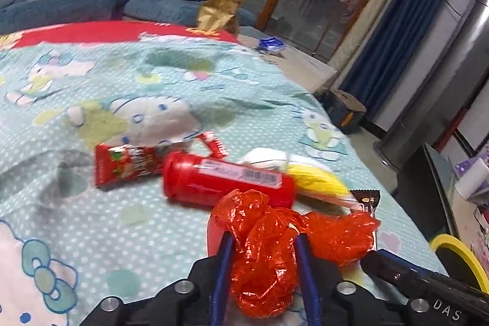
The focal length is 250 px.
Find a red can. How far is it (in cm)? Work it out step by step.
Pixel: (194, 178)
Endpoints: (163, 173), (294, 196)
Span in pixels = sqrt((294 - 163)**2 + (196 - 173)**2) = 133 px
Actual span ~ 9.4 cm
Depth = focal length * actual span / span in pixels = 250 * 9.4 / 133 = 17.7 cm
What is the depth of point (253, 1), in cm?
207.7
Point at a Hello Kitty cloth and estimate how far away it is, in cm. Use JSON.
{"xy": [120, 250], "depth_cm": 13.1}
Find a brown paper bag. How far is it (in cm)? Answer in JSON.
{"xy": [216, 14], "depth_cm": 80.7}
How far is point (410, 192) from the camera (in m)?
1.12
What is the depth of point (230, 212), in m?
0.13
